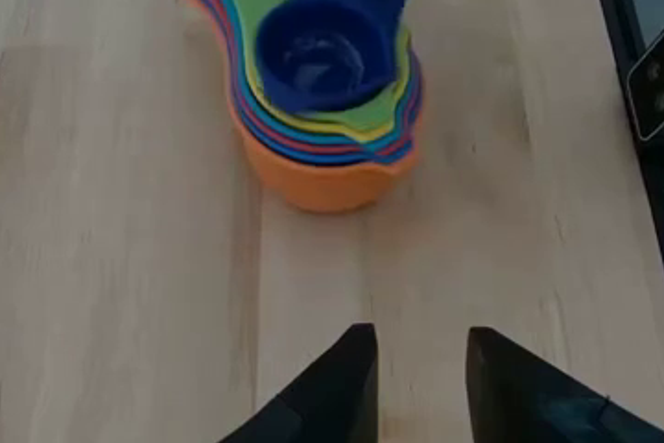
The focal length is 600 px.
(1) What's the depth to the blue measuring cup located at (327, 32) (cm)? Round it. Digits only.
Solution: 25
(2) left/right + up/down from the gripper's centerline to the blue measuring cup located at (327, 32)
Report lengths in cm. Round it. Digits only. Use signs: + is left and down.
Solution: (3, -6)
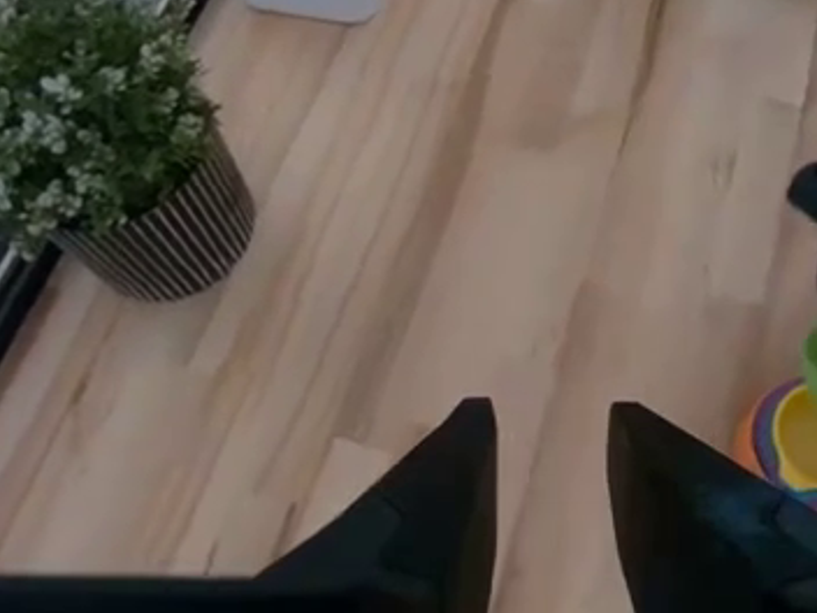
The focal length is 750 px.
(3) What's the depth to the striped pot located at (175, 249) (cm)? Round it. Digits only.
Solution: 50
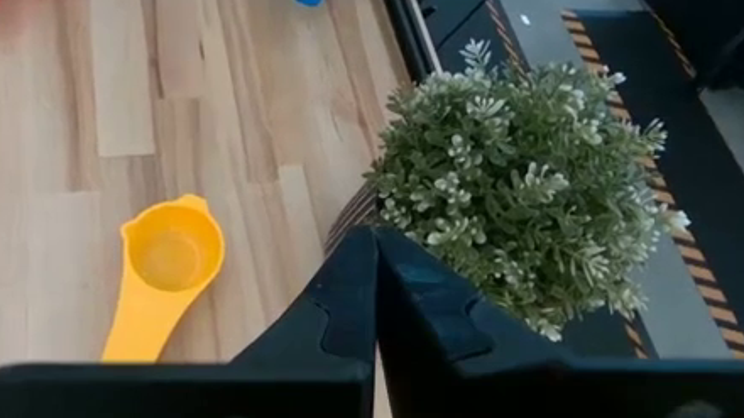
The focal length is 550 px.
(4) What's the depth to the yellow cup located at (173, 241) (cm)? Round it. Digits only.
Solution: 39
